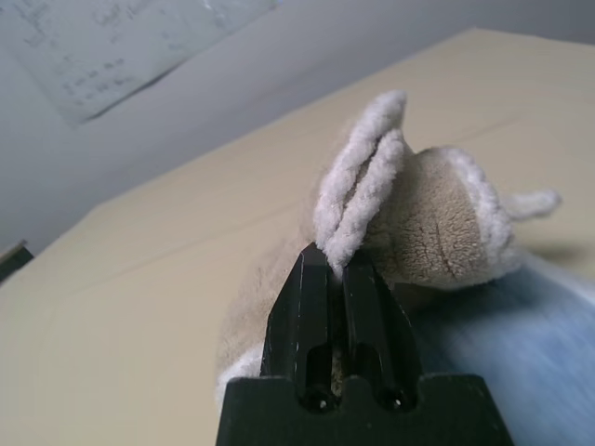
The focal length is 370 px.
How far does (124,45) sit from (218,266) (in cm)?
90.2

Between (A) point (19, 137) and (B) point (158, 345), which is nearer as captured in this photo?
(B) point (158, 345)

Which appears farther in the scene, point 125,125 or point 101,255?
point 125,125

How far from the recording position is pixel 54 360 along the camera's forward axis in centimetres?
40.4

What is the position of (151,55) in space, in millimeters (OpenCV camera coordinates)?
(-407, -486, 1032)

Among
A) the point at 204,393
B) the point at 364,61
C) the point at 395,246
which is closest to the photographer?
the point at 395,246

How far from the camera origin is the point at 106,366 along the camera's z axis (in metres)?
0.35

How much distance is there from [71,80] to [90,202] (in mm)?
427

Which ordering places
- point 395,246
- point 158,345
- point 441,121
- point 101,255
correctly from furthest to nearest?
point 101,255
point 441,121
point 158,345
point 395,246

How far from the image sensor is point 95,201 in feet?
4.30

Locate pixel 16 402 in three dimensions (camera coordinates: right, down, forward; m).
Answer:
(-0.278, 0.178, 0.362)

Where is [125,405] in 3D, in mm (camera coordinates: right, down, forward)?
(-134, 144, 288)

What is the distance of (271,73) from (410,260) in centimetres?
101.0

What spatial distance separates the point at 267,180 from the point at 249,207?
0.09 metres

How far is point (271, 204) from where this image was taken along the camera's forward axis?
528 mm

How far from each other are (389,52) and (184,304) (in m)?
0.89

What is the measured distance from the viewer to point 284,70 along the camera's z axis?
102.3 centimetres

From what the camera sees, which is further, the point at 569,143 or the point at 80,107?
the point at 80,107

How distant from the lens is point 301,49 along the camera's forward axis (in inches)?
39.05

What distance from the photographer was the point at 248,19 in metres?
0.97

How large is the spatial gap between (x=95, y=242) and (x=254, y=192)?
41.5 centimetres

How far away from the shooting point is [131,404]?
0.29 m

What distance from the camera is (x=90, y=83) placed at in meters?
1.08
